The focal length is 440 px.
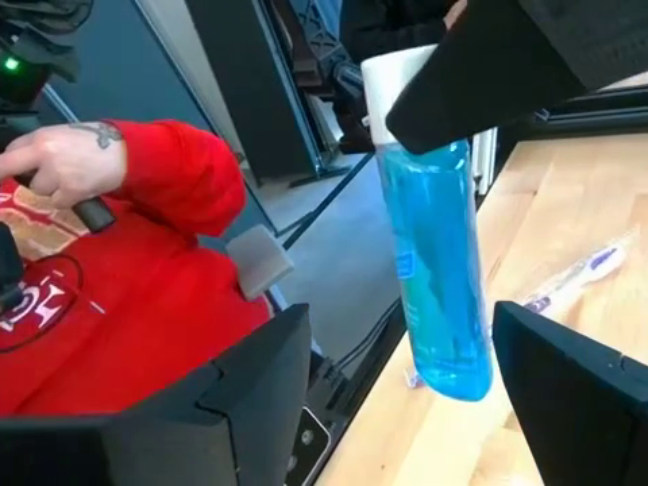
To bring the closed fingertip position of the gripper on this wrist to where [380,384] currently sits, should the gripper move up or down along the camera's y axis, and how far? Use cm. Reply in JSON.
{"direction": "down", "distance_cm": 8.6}

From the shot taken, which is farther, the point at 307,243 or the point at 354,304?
the point at 307,243

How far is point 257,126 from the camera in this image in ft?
9.313

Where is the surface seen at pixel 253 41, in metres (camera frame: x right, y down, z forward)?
(-0.389, -1.125, 2.476)

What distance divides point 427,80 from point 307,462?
260 millimetres

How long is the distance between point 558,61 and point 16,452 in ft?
0.271

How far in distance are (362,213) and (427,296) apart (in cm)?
206.7

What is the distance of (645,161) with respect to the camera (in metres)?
0.375

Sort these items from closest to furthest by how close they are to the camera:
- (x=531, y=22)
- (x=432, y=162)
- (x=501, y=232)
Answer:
(x=531, y=22)
(x=432, y=162)
(x=501, y=232)

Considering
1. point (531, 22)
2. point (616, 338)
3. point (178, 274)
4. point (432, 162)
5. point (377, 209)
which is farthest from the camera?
point (377, 209)

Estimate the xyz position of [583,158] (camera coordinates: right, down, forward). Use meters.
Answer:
(0.263, -0.086, 0.417)

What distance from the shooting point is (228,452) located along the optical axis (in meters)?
0.059

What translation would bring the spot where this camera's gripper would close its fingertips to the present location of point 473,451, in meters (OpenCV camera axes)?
(0.068, 0.107, 0.145)

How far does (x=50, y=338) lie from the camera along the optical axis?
486mm

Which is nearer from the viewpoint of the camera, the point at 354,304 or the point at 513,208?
the point at 513,208

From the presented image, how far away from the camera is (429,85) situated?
8.2 cm

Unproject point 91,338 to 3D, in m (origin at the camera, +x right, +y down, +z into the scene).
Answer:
(-0.255, 0.105, 0.506)

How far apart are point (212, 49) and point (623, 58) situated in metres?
2.877

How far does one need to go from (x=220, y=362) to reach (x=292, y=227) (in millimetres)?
2293

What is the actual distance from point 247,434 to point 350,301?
1626mm

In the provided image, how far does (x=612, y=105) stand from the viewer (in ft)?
1.437

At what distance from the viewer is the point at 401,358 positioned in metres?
0.331

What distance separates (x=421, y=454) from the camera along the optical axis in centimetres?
26.7

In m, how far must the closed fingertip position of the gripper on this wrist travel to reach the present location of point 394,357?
0.240

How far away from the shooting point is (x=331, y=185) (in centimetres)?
257.3

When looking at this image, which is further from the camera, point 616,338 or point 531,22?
point 616,338

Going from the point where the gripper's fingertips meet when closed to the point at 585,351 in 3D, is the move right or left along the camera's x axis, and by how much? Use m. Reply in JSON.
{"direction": "right", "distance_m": 0.024}
